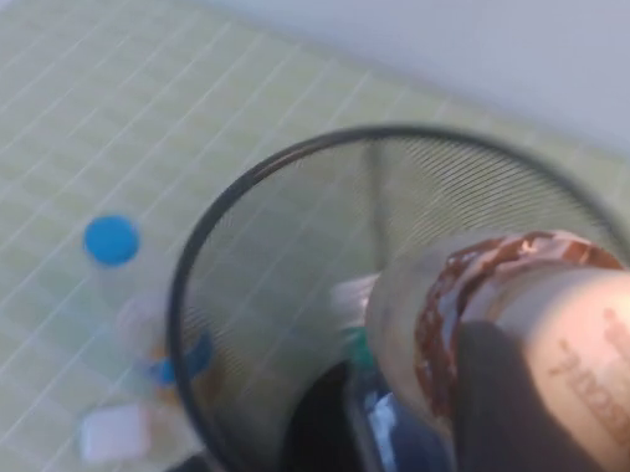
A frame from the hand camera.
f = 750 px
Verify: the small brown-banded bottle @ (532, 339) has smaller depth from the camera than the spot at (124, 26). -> Yes.
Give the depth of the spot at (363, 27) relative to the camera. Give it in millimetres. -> Around 770 mm.
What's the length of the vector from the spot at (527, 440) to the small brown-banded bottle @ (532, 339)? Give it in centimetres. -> Around 2.8 cm.
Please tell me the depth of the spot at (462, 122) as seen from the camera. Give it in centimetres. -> Around 79.9 cm.
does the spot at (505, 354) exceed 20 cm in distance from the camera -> No.
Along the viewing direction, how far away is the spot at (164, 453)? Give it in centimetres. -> Around 61.1 cm.
